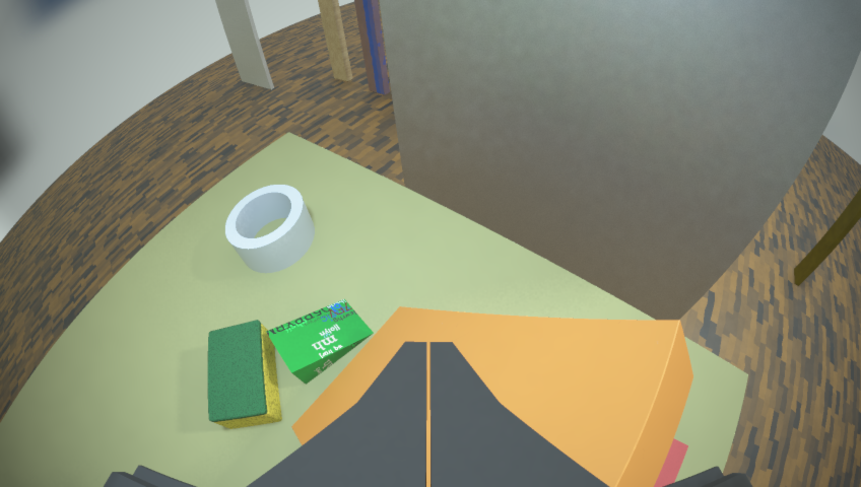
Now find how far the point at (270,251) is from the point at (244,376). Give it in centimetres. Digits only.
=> 14.6
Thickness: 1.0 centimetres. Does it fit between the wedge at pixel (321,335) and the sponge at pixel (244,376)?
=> No.
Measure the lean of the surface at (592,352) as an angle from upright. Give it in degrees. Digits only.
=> 47
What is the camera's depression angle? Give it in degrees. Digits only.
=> 51
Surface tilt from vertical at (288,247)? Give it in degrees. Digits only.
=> 0
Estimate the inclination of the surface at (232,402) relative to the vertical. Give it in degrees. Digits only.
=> 90
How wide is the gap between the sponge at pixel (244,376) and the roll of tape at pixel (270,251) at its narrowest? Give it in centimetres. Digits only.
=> 8.4
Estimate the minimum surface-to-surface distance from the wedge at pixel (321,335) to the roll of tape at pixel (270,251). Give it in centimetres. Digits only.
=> 8.4
